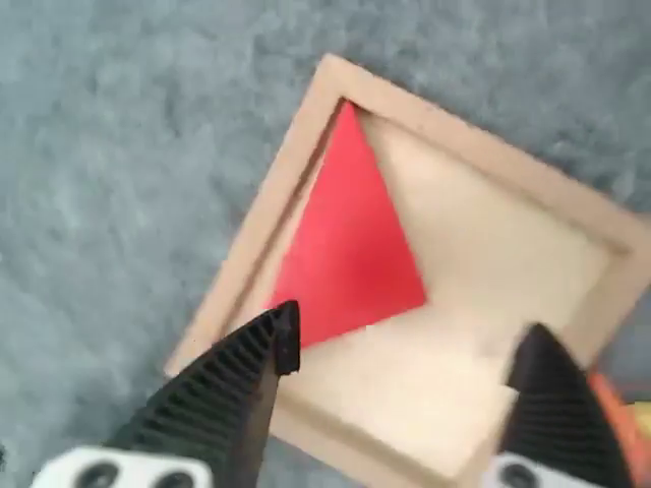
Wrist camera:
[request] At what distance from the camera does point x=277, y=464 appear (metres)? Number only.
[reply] 0.176
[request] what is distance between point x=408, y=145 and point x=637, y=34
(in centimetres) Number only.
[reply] 7.6
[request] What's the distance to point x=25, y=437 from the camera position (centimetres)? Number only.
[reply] 18.0
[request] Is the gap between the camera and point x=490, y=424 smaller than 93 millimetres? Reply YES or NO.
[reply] NO
